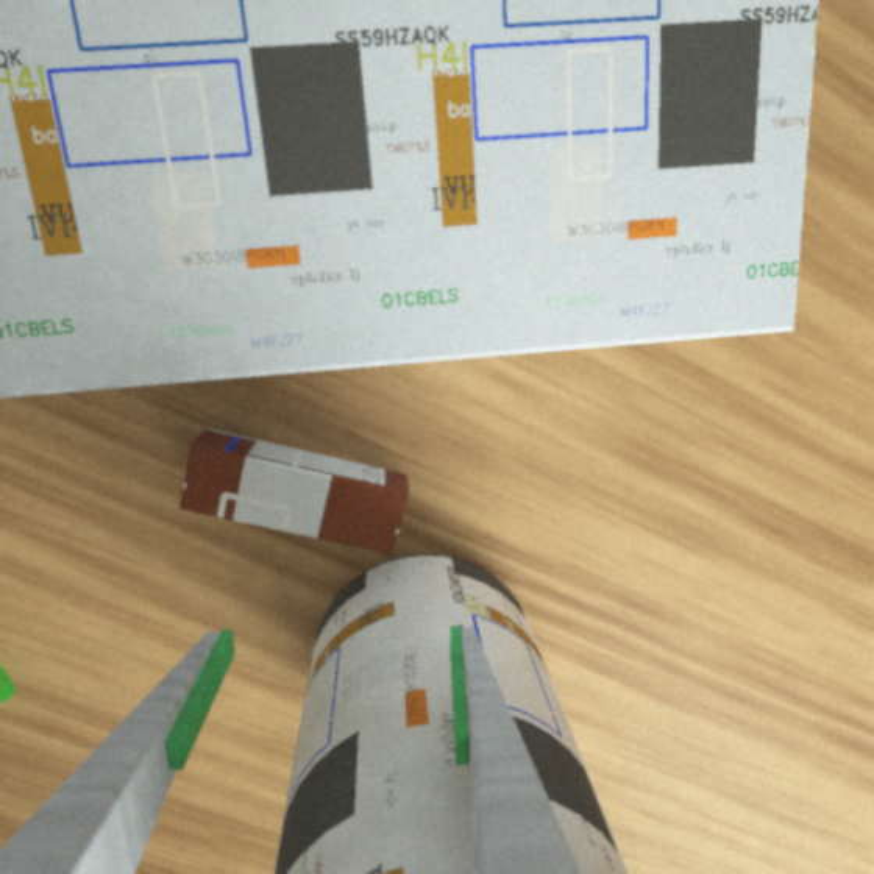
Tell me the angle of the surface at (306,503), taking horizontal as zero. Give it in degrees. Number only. 0
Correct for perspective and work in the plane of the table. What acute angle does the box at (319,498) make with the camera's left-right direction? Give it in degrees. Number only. 15
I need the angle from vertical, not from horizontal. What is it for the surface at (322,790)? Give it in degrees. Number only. 0
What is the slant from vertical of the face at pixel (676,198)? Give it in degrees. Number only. 90
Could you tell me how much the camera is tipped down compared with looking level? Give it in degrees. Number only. 74
